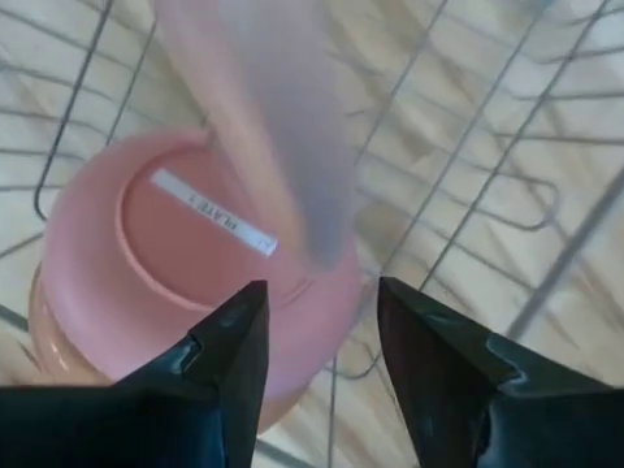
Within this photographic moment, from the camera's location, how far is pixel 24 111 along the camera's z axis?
0.333 meters

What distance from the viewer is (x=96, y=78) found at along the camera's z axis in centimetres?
32.7

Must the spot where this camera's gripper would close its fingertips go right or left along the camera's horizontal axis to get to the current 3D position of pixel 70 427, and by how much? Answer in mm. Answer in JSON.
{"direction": "left", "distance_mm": 22}

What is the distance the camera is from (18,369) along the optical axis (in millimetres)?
379

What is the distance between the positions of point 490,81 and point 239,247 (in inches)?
9.04

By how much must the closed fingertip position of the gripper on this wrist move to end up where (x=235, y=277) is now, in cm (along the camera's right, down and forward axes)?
(-4.3, 0.5, 11.6)

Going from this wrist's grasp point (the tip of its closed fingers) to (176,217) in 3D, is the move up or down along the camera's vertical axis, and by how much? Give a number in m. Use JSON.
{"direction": "up", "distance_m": 0.027}

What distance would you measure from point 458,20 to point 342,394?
315mm

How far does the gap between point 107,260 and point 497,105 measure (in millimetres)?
291

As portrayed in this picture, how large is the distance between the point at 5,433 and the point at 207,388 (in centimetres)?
2.6

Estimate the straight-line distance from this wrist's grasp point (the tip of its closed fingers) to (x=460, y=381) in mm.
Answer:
46

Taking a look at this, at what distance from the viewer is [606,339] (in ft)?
1.186

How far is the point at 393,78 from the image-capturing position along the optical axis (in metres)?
0.324

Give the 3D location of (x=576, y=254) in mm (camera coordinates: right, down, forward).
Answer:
(208, 16, 348)

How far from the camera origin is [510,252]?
349 millimetres

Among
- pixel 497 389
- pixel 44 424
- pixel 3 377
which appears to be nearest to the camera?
pixel 44 424

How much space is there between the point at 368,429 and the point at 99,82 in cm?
37.6

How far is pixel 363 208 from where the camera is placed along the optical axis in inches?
13.59

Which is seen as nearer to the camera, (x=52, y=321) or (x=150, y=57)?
(x=52, y=321)

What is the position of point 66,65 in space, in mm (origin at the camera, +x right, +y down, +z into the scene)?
(-198, -136, 325)

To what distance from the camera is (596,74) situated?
12.64 inches

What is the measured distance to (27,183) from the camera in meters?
0.344

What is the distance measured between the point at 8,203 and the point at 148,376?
1.246 feet

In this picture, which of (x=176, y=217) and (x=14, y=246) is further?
(x=14, y=246)

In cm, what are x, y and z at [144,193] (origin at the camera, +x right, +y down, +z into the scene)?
(-9.2, -2.2, 22.5)

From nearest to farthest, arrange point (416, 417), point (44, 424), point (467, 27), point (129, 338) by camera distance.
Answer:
1. point (44, 424)
2. point (416, 417)
3. point (129, 338)
4. point (467, 27)
